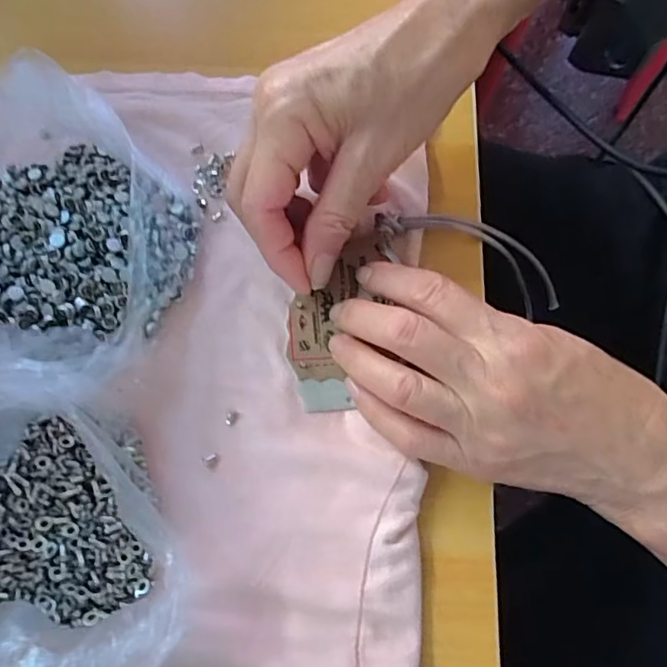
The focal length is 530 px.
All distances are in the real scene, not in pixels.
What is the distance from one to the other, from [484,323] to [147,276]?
0.155 meters

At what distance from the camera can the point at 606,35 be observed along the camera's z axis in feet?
0.801

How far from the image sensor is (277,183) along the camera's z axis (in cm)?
22.5

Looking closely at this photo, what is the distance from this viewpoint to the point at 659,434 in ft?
0.704

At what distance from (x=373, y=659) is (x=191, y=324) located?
167 millimetres

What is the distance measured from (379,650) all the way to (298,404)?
10.9 cm

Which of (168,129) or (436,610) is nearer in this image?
(436,610)

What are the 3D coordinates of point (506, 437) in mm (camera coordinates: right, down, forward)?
(67, 42, 213)

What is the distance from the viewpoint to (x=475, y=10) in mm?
214

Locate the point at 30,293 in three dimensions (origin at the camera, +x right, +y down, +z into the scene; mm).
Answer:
(-142, -18, 239)

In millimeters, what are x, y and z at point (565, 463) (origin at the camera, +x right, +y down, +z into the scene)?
(92, 53, 218)

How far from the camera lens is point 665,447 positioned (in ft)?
0.703

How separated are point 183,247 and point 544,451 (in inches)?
7.35

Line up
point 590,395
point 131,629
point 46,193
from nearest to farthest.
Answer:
point 131,629 → point 590,395 → point 46,193

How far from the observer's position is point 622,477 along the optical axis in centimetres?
21.6

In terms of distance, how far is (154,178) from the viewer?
26.3 cm

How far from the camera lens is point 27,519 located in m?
0.207

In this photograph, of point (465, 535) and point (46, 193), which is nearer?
point (465, 535)

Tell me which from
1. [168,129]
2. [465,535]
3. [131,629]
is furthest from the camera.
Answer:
[168,129]

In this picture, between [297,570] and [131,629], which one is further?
[297,570]

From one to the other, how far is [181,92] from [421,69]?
14.9 centimetres

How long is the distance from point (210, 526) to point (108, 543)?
0.043 m

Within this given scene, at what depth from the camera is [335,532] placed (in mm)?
225
